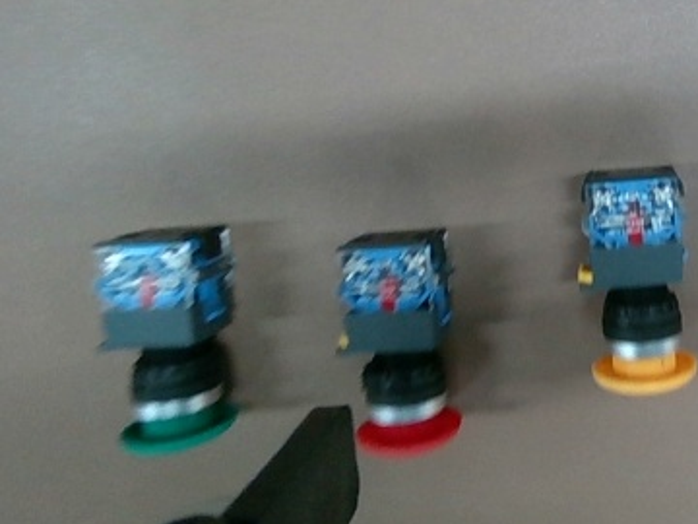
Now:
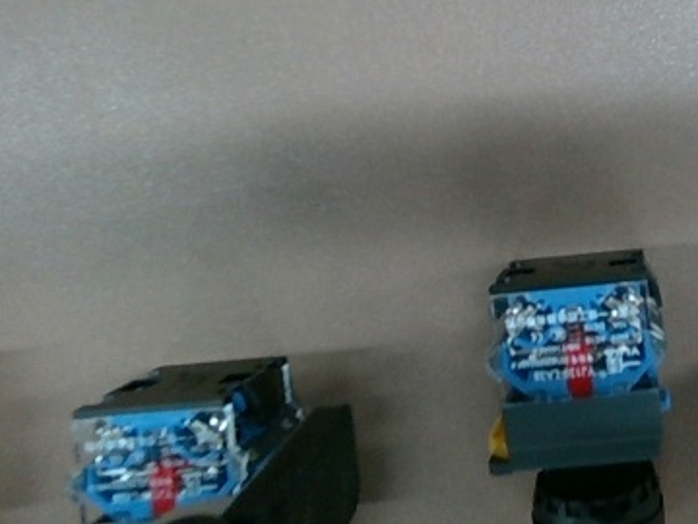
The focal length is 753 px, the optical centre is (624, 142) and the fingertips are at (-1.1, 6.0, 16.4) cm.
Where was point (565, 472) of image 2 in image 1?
[624, 290]
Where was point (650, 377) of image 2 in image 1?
[676, 236]
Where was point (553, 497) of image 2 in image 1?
[617, 305]
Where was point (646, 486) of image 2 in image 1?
[671, 301]
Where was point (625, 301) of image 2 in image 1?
[663, 190]
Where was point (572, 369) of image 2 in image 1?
[631, 229]
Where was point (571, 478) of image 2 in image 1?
[627, 293]
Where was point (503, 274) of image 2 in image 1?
[588, 176]
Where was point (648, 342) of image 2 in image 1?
[677, 215]
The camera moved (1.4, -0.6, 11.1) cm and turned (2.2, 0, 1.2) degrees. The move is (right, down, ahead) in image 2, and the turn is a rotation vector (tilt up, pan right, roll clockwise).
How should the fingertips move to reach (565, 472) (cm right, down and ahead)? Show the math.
Match in image 1: (624, 290)
Lens distortion: small
With the camera's turn undone = (624, 290) rotated by (-2.2, 0, -1.2) degrees = (627, 320)
Disparity in y = 320 − 472 = -152 px
Pixels from centre = 320 − 142 = 178 px
Depth = (focal length × move down − pixels from centre × move ahead) ÷ disparity = (753 × (-0.6) − 178 × 11.1) ÷ (-152) = (-451.8 − 1975.8) ÷ (-152) = -2427.6 ÷ (-152) = 16.0 cm
Right of the camera = (x − centre x) × depth ÷ focal length = (565 − 624) × 16.0 ÷ 753 = -1.3 cm
Down from the camera = (y − centre y) × depth ÷ focal length = (472 − 142) × 16.0 ÷ 753 = 7.0 cm
Offset = (right, down, depth) − fingertips = (-1.3, 7.0, 16.0) − (-1.1, 6.0, 16.4) = (-0.2, 1.0, -0.4) cm
Between the fingers? maybe
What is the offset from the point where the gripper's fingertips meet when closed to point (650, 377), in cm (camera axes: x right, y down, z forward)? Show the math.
Match in image 1: (676, 236)
Lens distortion: small
With the camera's turn undone = (676, 236) rotated by (-2.2, 0, -1.2) degrees = (679, 264)
Disparity in y = 264 − 377 = -113 px
Pixels from centre = 264 − 142 = 122 px
Depth = (focal length × move down − pixels from centre × move ahead) ÷ disparity = (753 × (-0.6) − 122 × 11.1) ÷ (-113) = (-451.8 − 1354.2) ÷ (-113) = -1806 ÷ (-113) = 16.0 cm
Right of the camera = (x − centre x) × depth ÷ focal length = (650 − 624) × 16.0 ÷ 753 = 0.6 cm
Down from the camera = (y − centre y) × depth ÷ focal length = (377 − 142) × 16.0 ÷ 753 = 5.0 cm
Offset = (right, down, depth) − fingertips = (0.6, 5.0, 16.0) − (-1.1, 6.0, 16.4) = (1.7, -1.0, -0.4) cm
Between the fingers? maybe
